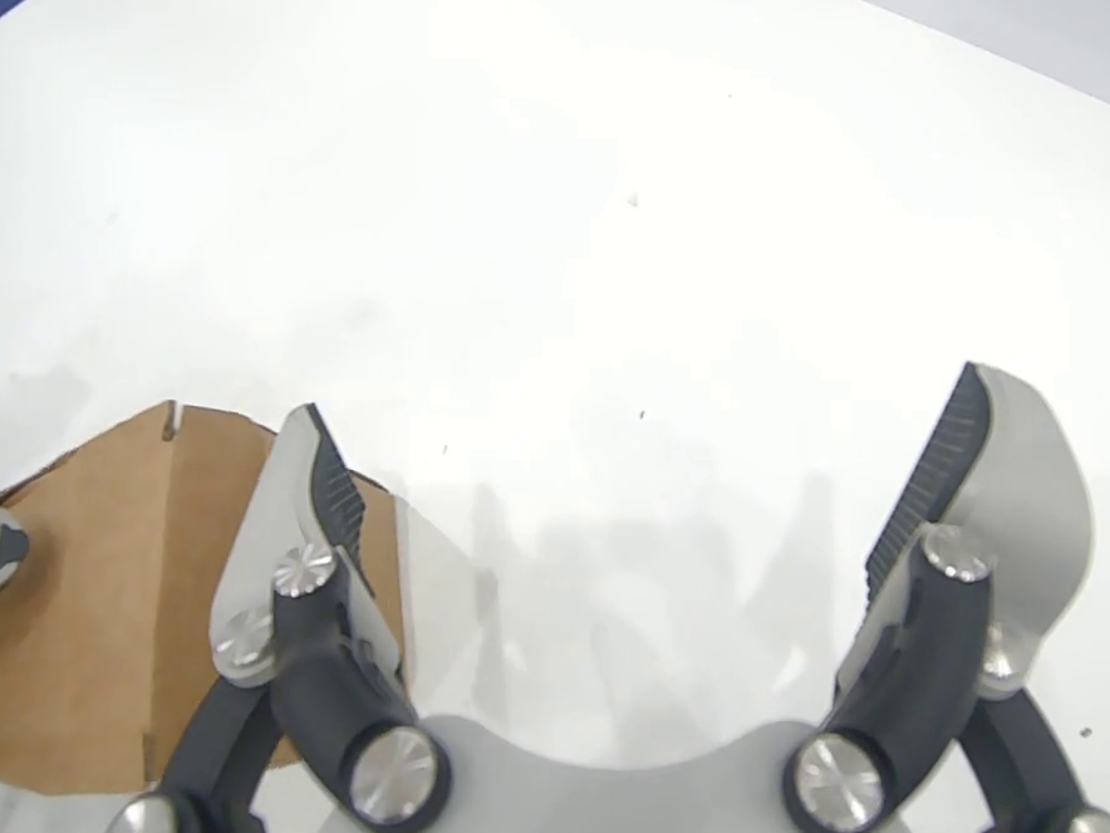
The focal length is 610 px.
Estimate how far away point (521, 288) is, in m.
0.266
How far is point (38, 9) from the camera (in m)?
0.410
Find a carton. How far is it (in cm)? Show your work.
Pixel: (114, 589)
Edge pixels: (50, 793), (151, 409)
Apparent span = √((151 − 50)² + (793 − 409)²) = 397 px
Physical span ≈ 8.8 cm
Depth = focal length × physical span ÷ apparent span = 610 × 8.8 ÷ 397 = 13.5 cm
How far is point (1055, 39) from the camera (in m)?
1.252
